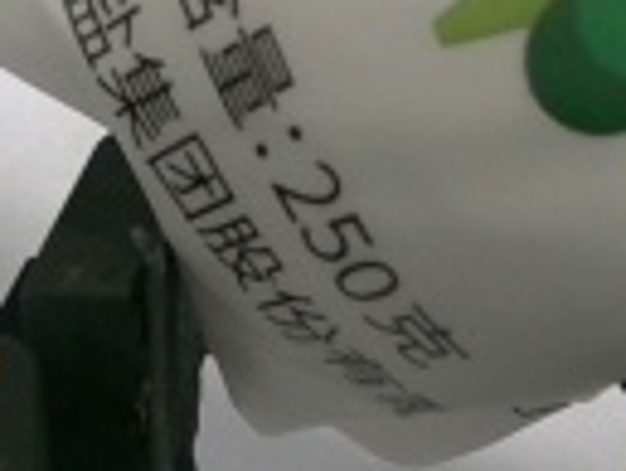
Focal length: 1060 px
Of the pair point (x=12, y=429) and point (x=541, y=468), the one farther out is point (x=541, y=468).
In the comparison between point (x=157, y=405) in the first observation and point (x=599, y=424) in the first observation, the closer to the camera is point (x=157, y=405) in the first observation.
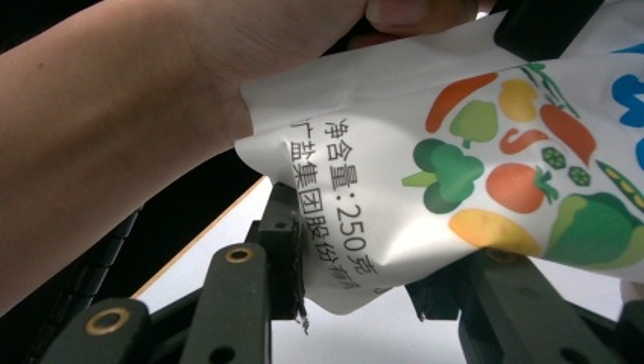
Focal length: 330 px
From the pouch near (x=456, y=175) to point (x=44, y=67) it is 0.144 meters.
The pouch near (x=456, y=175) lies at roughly 0.075 meters from the camera.
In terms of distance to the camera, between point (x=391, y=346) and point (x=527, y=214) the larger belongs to point (x=391, y=346).
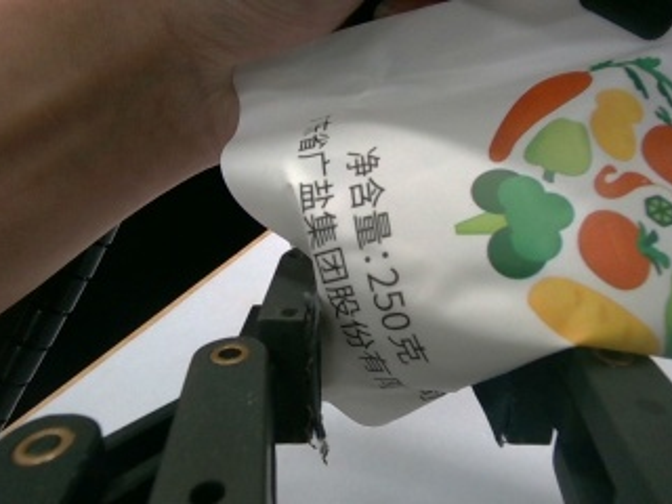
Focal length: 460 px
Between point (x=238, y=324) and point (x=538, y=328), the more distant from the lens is point (x=238, y=324).
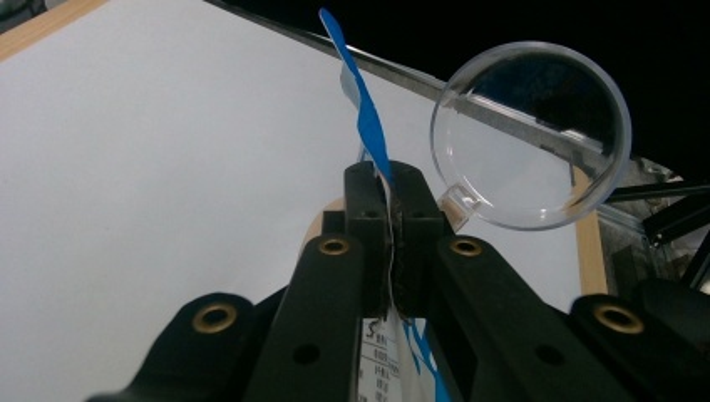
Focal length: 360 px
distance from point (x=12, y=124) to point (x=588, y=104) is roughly 0.355 meters
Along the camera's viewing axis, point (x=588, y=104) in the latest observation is 0.142 meters out.
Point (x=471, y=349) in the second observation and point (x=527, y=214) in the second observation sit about 0.032 meters from each other.
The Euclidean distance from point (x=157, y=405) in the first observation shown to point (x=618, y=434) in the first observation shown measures 0.107 meters.
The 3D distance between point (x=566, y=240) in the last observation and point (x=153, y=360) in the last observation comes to 0.363 meters.
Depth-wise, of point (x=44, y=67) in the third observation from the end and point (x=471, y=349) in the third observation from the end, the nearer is point (x=471, y=349) in the third observation from the end.
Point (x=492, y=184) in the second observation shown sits 0.072 meters from the camera.
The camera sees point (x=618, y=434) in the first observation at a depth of 0.166 meters.
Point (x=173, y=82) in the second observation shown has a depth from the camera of 0.134 meters.
